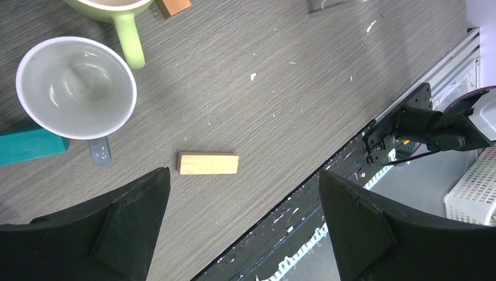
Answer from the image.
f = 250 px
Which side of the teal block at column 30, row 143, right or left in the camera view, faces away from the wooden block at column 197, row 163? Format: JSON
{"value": "left"}

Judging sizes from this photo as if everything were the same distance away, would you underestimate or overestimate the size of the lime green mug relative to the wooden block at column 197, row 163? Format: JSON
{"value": "overestimate"}

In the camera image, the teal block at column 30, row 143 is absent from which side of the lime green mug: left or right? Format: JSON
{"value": "right"}

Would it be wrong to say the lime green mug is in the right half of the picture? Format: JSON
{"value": "yes"}

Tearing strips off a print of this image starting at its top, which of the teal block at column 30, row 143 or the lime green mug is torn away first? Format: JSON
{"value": "the lime green mug"}

